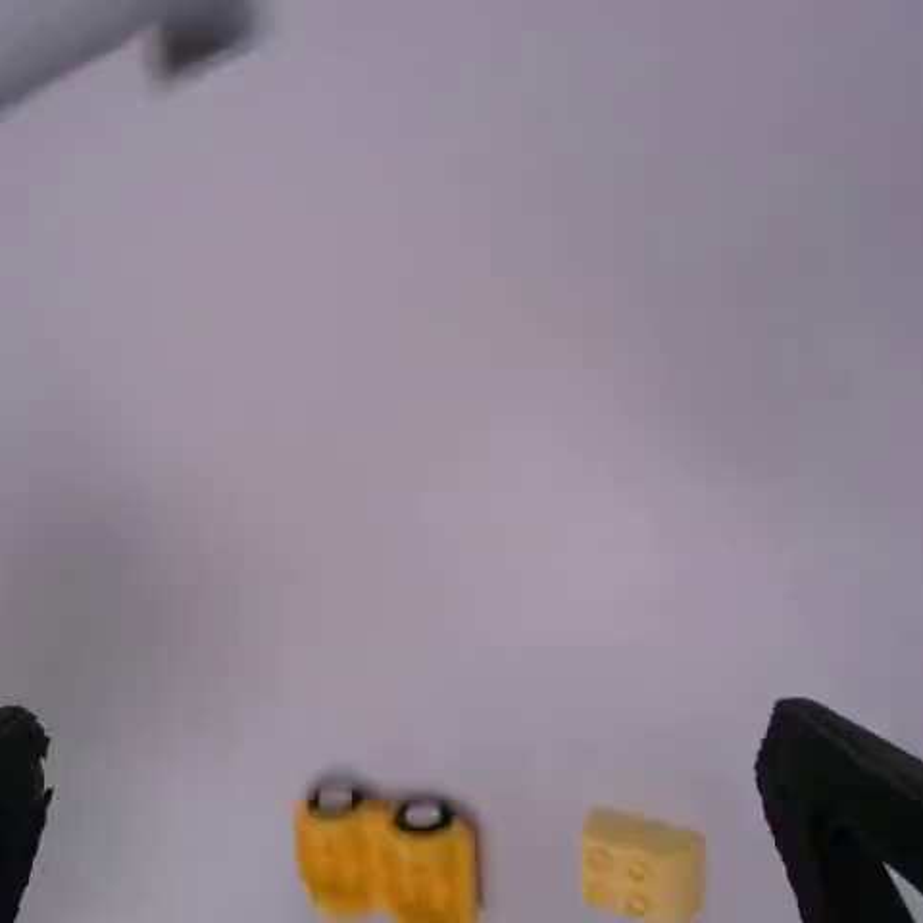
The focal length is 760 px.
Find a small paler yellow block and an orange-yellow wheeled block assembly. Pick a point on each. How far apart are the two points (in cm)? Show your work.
Small paler yellow block: pixel (643, 868), depth ≈ 30.9 cm
Orange-yellow wheeled block assembly: pixel (383, 858), depth ≈ 36.1 cm
Offset across the image ≈ 11.1 cm
Depth offset = 36.1 - 30.9 = 5.2 cm
Distance = sqrt(offset across the image^2 + depth offset^2) = sqrt(11.1^2 + 5.2^2) = 12.3 cm
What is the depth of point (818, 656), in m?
0.289
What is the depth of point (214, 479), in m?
0.400
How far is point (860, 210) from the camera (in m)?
0.261
